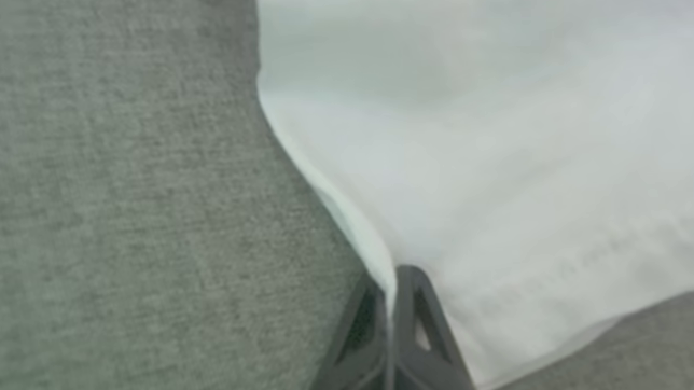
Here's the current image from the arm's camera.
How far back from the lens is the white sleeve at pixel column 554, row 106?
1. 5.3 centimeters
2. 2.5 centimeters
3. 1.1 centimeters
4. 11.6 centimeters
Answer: 4. 11.6 centimeters
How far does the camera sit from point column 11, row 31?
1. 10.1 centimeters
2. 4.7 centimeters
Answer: 1. 10.1 centimeters
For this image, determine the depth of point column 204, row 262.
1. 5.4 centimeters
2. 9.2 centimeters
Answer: 2. 9.2 centimeters
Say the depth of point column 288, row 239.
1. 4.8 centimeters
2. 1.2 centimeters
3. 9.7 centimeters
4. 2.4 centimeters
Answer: 3. 9.7 centimeters
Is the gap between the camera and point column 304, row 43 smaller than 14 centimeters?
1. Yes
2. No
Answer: 1. Yes
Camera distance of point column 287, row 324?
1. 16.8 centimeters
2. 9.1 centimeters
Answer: 2. 9.1 centimeters
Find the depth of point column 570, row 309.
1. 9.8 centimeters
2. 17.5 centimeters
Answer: 1. 9.8 centimeters
